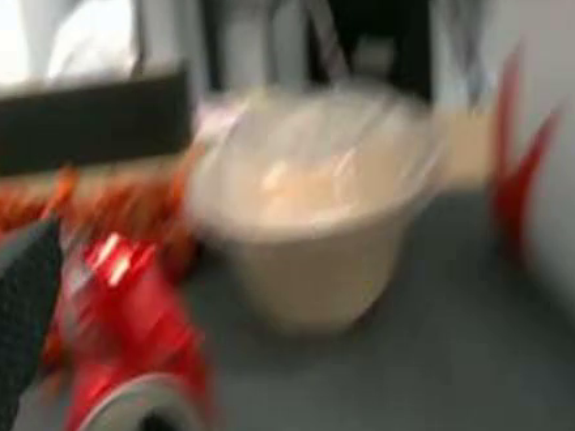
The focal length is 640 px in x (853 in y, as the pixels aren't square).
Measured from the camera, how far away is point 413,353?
35.7 centimetres

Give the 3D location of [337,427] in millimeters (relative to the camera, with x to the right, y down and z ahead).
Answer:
(24, 76, 305)

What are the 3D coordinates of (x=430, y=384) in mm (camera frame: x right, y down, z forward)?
(73, 65, 328)

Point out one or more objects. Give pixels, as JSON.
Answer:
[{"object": "can", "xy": [137, 389]}]

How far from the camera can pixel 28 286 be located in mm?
112

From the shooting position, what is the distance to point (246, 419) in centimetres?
31.7

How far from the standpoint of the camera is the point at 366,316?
0.40 m

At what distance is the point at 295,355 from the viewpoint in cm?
36.5

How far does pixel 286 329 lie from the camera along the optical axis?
0.38 meters

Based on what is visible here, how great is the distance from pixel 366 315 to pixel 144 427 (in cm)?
17.3

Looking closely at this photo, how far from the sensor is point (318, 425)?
0.31 meters

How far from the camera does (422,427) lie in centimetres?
30.0
